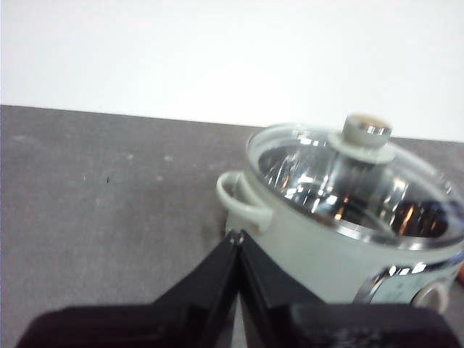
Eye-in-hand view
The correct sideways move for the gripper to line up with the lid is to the right.
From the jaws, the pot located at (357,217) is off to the right as seen in the photo.
